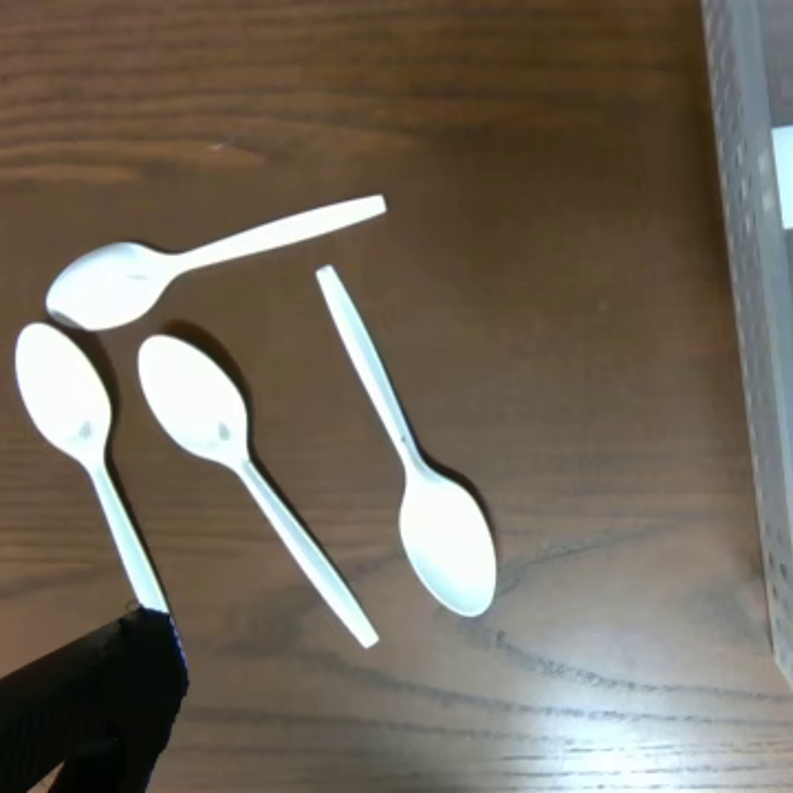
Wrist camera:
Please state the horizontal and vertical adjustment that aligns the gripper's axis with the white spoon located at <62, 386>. 20.3 cm to the left / 6.7 cm down.
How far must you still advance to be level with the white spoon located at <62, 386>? ~22.4 cm.
